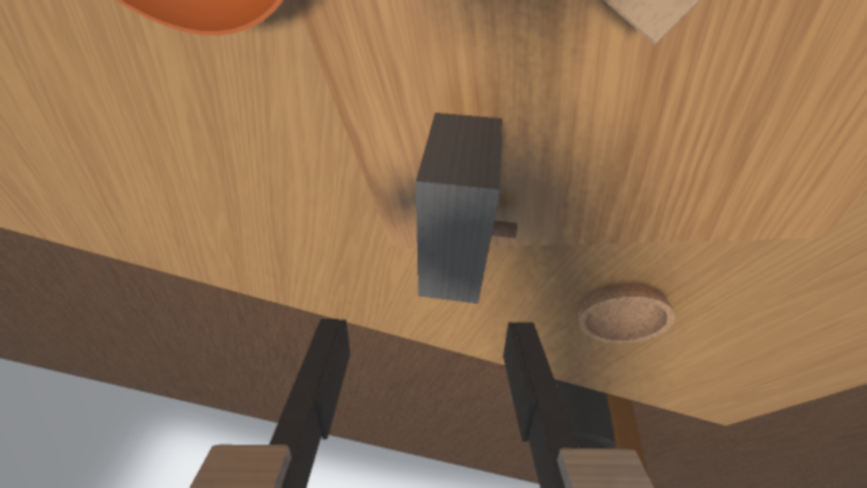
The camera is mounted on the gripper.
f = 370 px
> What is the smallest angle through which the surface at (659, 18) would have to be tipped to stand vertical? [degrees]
90
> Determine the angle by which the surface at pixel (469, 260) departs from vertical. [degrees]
90
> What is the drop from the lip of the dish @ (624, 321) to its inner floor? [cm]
1.3
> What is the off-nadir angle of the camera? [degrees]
48
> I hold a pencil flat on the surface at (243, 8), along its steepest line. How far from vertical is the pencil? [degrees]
32
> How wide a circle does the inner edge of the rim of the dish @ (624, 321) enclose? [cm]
5.5
